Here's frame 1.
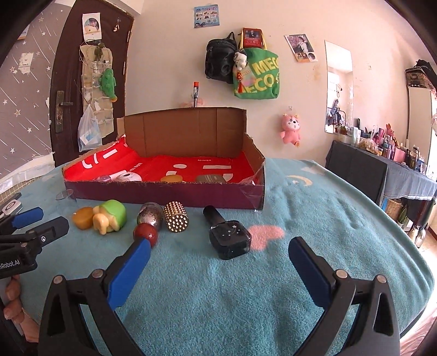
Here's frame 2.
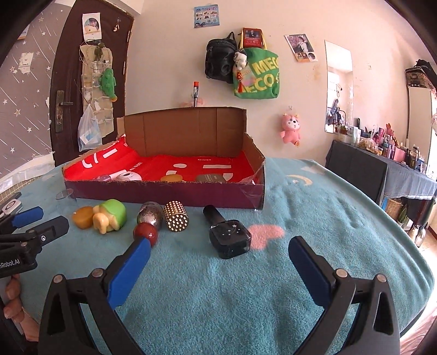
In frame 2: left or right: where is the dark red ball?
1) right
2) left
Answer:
2) left
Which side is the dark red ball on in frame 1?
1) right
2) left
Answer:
2) left
